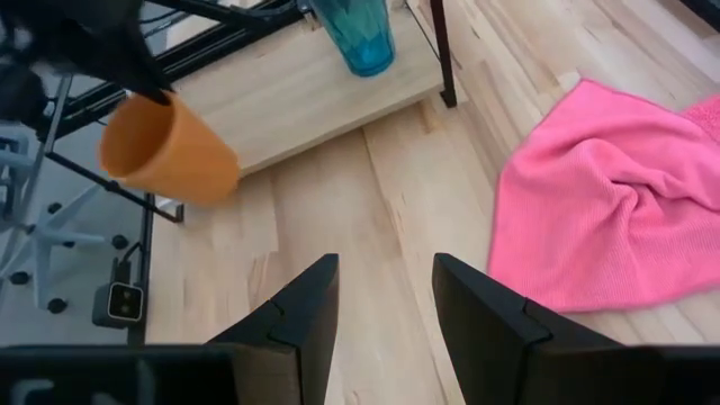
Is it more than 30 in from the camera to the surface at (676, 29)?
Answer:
No
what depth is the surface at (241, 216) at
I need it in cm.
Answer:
47.9 cm
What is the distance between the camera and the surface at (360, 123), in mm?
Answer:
434 mm
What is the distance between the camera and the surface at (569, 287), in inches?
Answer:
12.4 in
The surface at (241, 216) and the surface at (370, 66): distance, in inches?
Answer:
9.9 in
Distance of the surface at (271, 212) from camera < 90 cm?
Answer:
Yes
